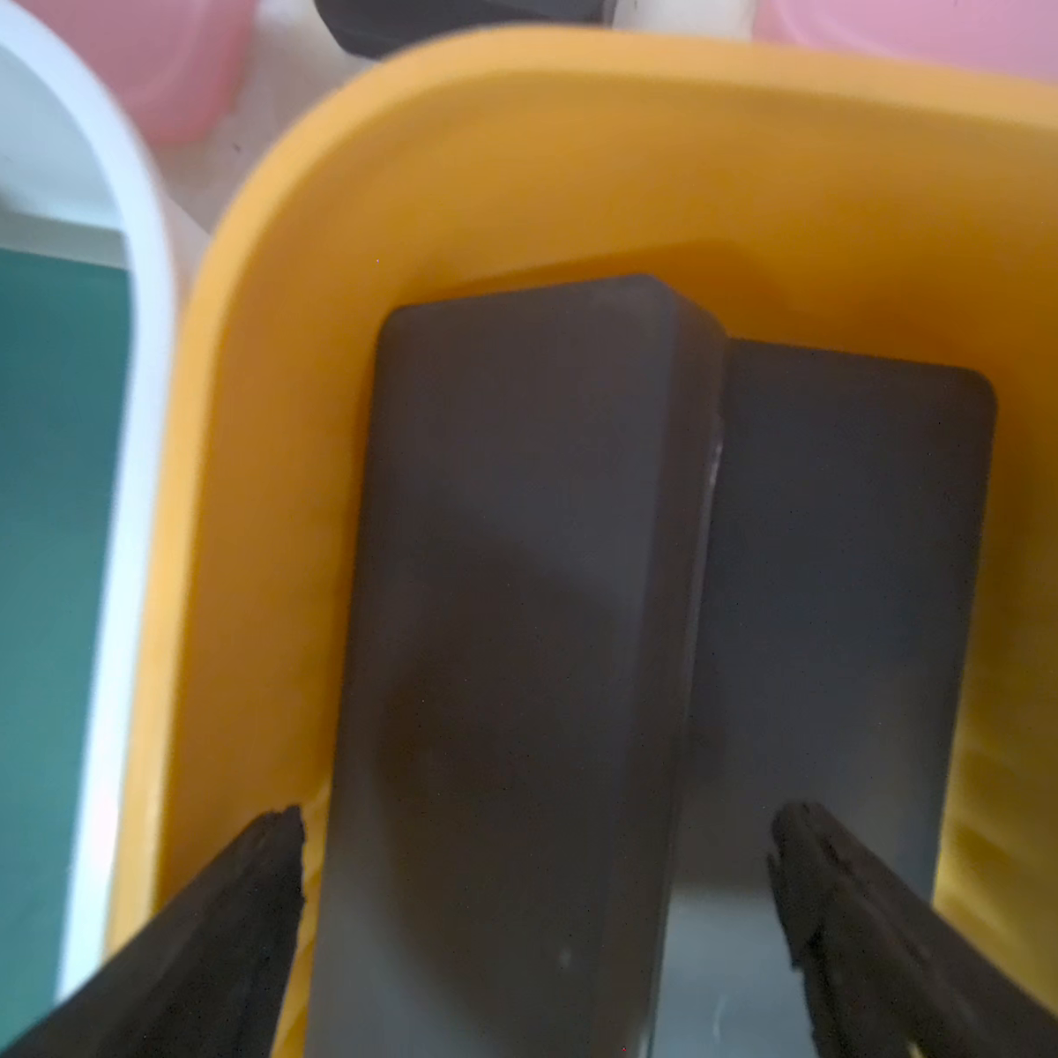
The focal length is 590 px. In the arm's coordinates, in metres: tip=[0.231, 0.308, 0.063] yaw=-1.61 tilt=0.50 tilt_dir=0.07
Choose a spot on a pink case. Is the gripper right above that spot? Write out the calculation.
Pink case: pixel (1035, 38)
Where the gripper would land: (562, 865)
Error right in the image ≈ 0.102 m
Error up in the image ≈ 0.153 m
Image right, in the arm's axes = (cos(yaw), sin(yaw)) = (cos(-1.61), sin(-1.61)) = (-0.039, -0.999)
Image up, in the arm's axes = (-sin(yaw), cos(yaw)) = (0.999, -0.039)
Move = error right * image right + error up * image up = 0.102 * (-0.039, -0.999) + 0.153 * (0.999, -0.039) = (0.149, -0.108) m
New position = tip + move = (0.231, 0.308) + (0.149, -0.108) = (0.380, 0.200) m
Length of the move = sqrt(0.149^2 + (-0.108)^2) = 0.184 m
Lined up (within 0.02 m)? 0.184 >= 0.02, so no
